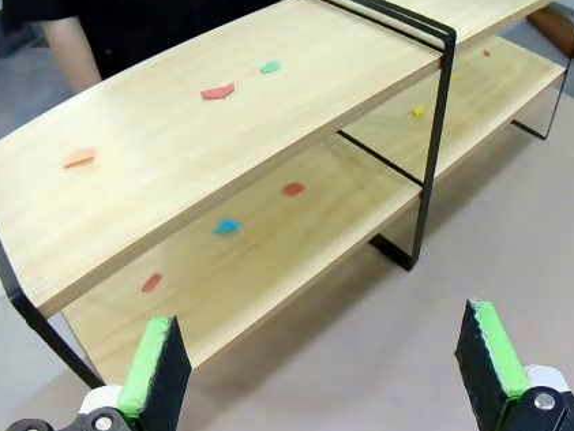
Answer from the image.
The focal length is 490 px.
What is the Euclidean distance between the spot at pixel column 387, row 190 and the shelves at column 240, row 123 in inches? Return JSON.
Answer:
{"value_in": 9.7}
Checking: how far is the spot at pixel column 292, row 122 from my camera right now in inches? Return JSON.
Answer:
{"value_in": 14.4}
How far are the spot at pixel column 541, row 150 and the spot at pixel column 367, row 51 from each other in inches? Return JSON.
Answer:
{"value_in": 21.6}
